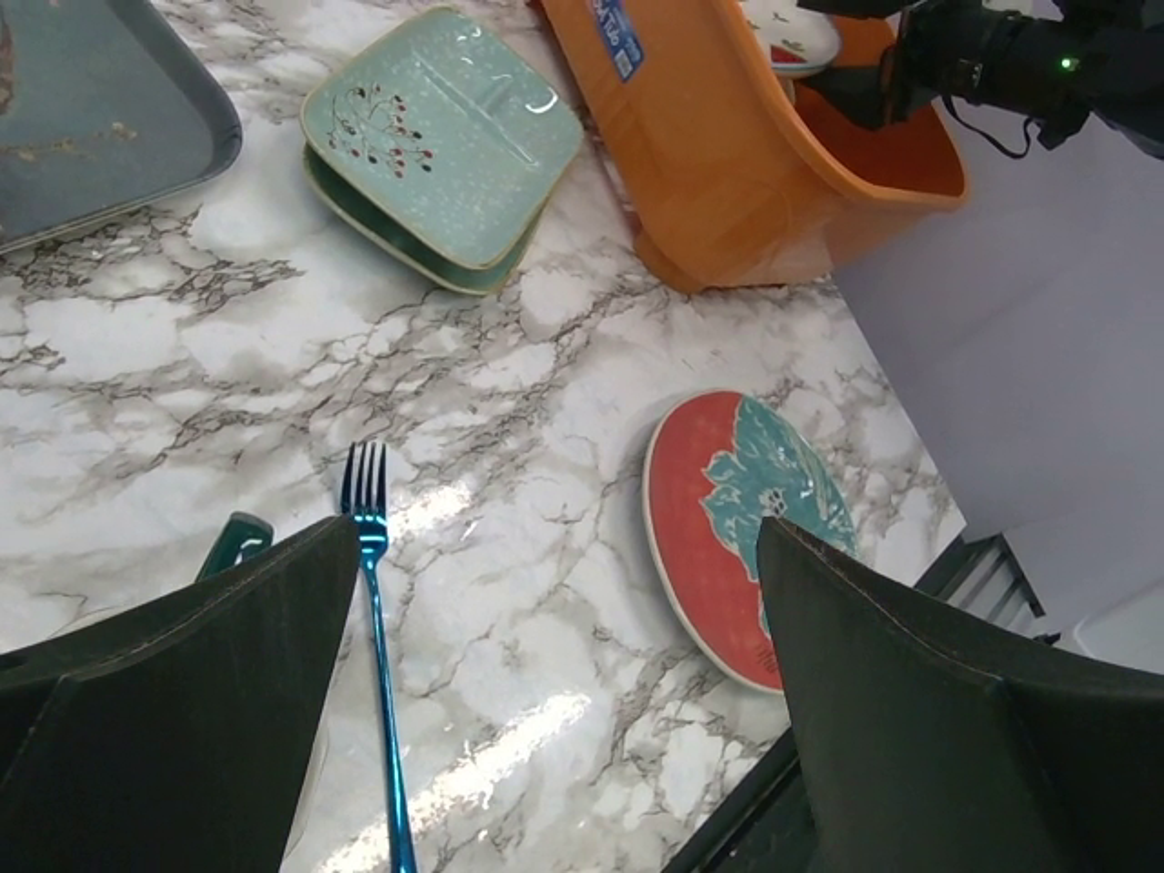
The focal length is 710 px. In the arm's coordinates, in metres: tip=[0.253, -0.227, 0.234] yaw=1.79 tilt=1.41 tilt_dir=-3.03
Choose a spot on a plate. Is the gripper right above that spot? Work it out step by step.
Plate: at (730, 464)
Spot straight below the gripper: (283, 689)
Gap right in the image ~ 0.274 m
Gap up in the image ~ 0.182 m
Image right, in the arm's axes = (cos(yaw), sin(yaw)) = (cos(1.79), sin(1.79)) = (-0.217, 0.976)
Image up, in the arm's axes = (-sin(yaw), cos(yaw)) = (-0.976, -0.217)
Move = gap right * image right + gap up * image up = 0.274 * (-0.217, 0.976) + 0.182 * (-0.976, -0.217) = (-0.237, 0.228) m
Goal = tip + move = (0.253, -0.227) + (-0.237, 0.228) = (0.016, 0.001) m
Distance to move = sqrt((-0.237)**2 + 0.228**2) = 0.329 m
Lined up (within 0.02 m)? 0.329 >= 0.02, so no
